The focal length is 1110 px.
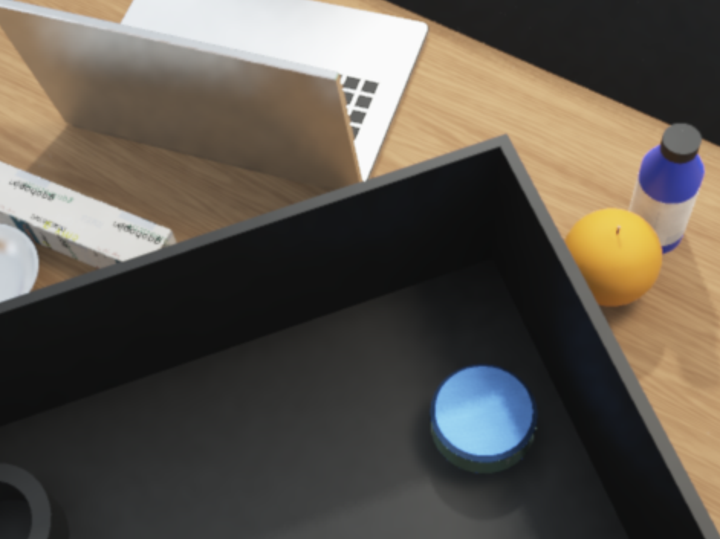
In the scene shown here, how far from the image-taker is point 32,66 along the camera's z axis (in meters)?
1.01

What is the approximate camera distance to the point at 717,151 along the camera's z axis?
3.405 feet

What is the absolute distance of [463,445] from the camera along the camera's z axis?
0.87 meters

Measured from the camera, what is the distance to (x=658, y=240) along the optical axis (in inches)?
36.53

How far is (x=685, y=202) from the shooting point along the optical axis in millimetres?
919

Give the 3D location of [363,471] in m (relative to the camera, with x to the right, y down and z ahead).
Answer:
(0.003, 0.165, 0.900)

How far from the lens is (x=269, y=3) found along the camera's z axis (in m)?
1.16

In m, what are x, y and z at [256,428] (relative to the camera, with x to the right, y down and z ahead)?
(-0.088, 0.134, 0.925)

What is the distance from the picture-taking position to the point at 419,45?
43.81 inches

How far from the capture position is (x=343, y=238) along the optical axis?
2.893 ft

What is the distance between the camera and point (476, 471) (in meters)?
0.88
